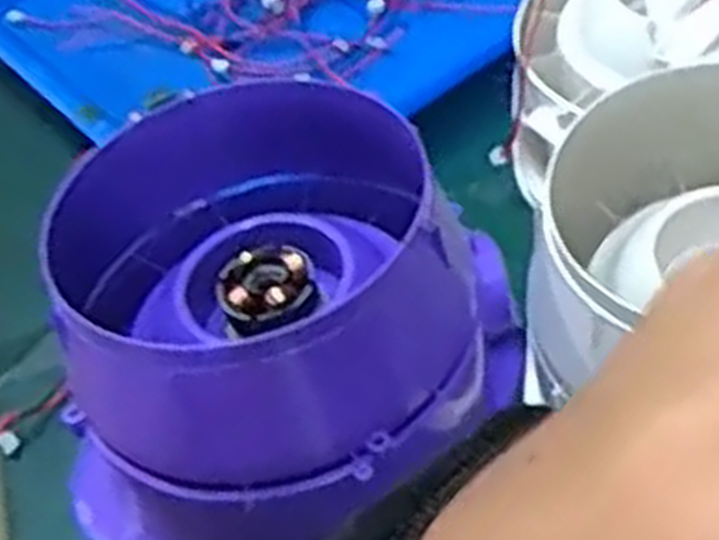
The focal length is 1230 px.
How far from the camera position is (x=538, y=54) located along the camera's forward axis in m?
0.47

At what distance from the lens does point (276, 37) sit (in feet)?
1.89

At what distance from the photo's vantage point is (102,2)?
2.064 ft

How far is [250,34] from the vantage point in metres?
0.58

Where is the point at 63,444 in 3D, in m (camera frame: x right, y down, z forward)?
(-0.094, 0.056, 0.434)

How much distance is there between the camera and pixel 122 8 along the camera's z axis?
0.62 meters

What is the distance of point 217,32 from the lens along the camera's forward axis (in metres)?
0.59

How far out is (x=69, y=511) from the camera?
42.1 cm

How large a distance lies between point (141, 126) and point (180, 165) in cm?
2.6

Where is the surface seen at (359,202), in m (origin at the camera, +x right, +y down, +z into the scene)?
(0.001, -0.025, 0.456)

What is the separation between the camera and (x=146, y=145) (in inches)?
16.26

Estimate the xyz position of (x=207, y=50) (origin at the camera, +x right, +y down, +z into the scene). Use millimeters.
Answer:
(-66, -99, 567)

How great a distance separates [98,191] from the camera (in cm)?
41.3

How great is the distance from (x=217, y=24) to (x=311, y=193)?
0.594ft
